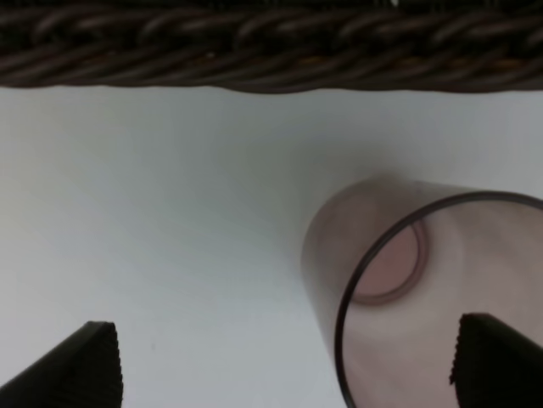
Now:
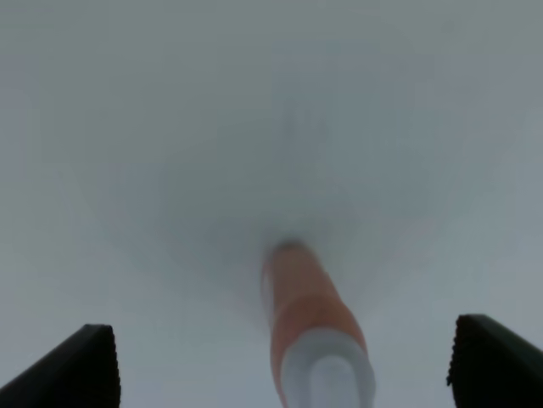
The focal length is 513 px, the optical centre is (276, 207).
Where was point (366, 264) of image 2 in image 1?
out of view
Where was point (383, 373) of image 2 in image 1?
out of view
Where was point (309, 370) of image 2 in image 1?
out of view
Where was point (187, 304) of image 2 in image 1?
out of view
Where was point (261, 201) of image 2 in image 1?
out of view
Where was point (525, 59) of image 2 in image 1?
out of view
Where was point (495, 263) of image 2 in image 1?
out of view
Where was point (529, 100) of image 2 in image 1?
out of view
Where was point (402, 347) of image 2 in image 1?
out of view
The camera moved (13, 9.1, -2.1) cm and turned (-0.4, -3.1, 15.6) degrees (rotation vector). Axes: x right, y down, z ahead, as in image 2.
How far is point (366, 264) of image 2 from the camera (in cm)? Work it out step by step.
Match in image 1: out of view, so can't triangulate
Estimated depth ≈ 25.3 cm
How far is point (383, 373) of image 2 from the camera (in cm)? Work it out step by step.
Match in image 1: out of view, so can't triangulate
Estimated depth ≈ 26.0 cm
